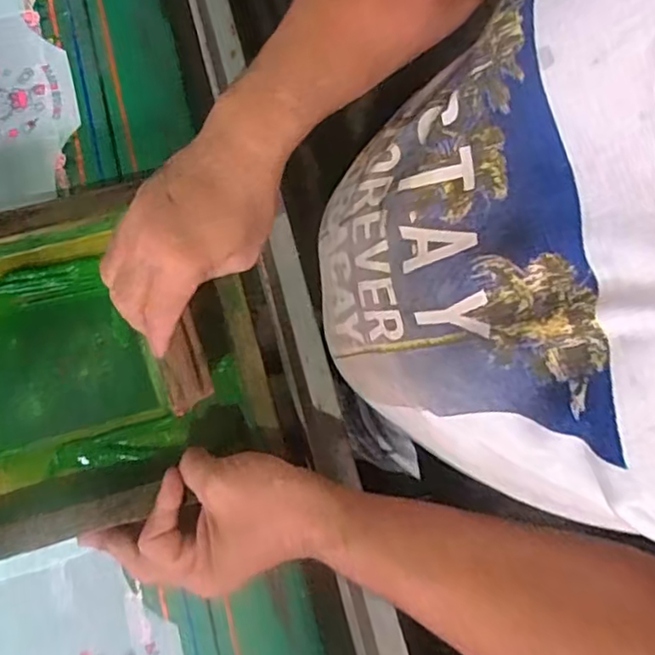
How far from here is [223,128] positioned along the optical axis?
373 millimetres

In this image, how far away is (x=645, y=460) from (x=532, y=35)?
18.3cm

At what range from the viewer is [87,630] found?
49.2 centimetres

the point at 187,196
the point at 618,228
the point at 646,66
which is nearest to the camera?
the point at 646,66

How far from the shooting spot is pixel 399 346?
1.259ft

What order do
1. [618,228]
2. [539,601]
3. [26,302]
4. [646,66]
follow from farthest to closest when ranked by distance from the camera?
1. [26,302]
2. [539,601]
3. [618,228]
4. [646,66]

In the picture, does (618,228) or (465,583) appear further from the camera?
(465,583)

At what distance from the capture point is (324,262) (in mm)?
478

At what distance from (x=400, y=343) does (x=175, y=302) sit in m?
0.142

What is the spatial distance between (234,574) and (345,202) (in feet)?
0.834

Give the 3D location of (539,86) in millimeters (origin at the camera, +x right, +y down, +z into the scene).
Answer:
(94, -110, 277)

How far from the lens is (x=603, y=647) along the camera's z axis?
1.260ft

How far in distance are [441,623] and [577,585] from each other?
0.081 m

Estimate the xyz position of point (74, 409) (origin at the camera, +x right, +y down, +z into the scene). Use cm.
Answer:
(-20.6, 6.2, 49.7)

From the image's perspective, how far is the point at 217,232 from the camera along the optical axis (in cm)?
37.2

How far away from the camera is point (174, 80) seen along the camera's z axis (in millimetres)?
550

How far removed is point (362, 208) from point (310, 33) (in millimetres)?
118

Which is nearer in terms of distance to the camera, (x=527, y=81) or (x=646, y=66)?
(x=646, y=66)

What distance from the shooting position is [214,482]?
1.411ft

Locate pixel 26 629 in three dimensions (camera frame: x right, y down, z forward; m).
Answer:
(-0.226, 0.217, 0.481)

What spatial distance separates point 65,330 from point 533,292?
0.369m

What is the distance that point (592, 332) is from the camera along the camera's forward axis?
0.916ft

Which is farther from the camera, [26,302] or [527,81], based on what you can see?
[26,302]
